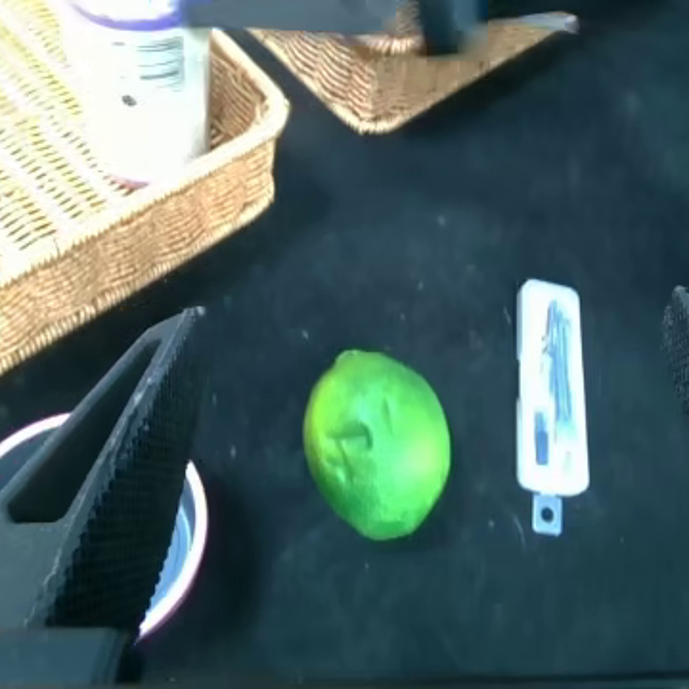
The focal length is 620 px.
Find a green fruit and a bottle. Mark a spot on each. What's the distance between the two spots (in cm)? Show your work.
Green fruit: pixel (377, 441), depth ≈ 25.6 cm
Bottle: pixel (134, 50), depth ≈ 26.3 cm
Difference across the image ≈ 19.6 cm
Depth difference = 26.3 - 25.6 = 0.7 cm
Distance = √(difference across the image² + depth difference²) = √(19.6² + 0.7²) = 19.6 cm
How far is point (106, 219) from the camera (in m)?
0.267
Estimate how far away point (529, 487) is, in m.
0.324
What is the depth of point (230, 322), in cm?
32.9
